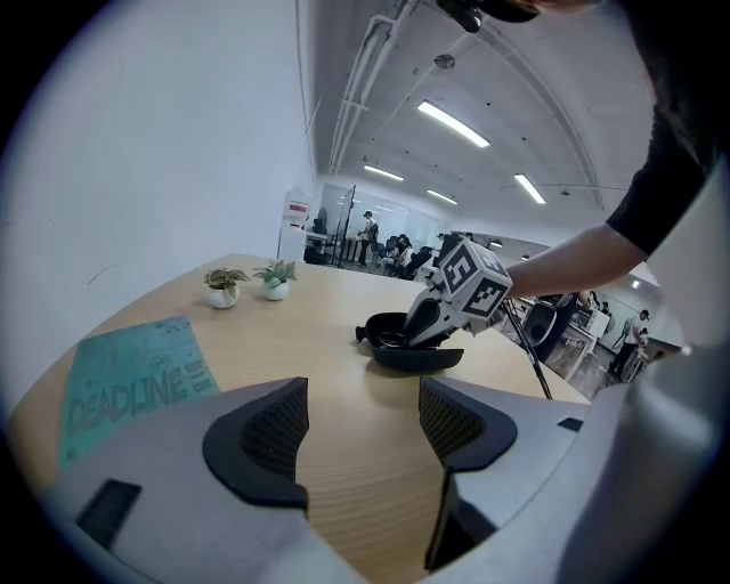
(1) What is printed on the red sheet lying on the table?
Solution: The sheet on the table is green rather than red, and it has the word "DEADLINE" on it.
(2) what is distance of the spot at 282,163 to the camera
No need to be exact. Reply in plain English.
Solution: Relative to the camera, the spot at 282,163 sits at a depth of 4 feet.
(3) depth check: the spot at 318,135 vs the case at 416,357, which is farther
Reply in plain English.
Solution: From the camera's viewpoint, the farther of the spot at 318,135 and the case at 416,357 is the spot at 318,135.
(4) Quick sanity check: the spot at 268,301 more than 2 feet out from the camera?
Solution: no
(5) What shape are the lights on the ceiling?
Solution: The lit ceiling lights are long, narrow rectangles.
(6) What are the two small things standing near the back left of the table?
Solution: They are two small plants in round white pots.
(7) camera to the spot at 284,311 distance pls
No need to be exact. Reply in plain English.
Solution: The distance from the camera to the spot at 284,311 comes out to 1 foot.
